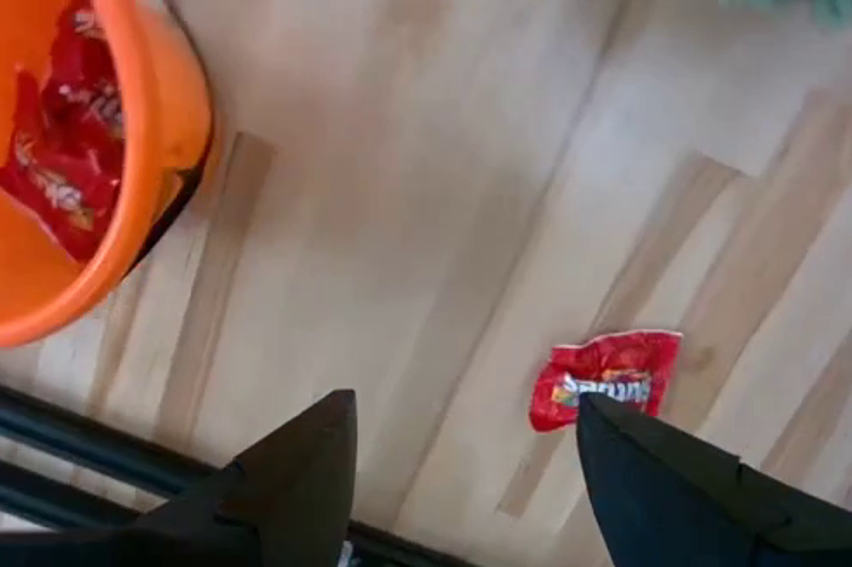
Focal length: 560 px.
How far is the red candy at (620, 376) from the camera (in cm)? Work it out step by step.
Actual size: about 7.8 cm
Opposite edges: (534, 389), (672, 369)
Apparent size = sqrt((672 - 534)^2 + (389 - 369)^2) = 139 px
Depth = focal length * actual size / apparent size = 560 * 7.8 / 139 = 31.4 cm
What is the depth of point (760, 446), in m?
0.329
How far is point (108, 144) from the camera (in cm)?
26.2
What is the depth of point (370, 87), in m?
0.289
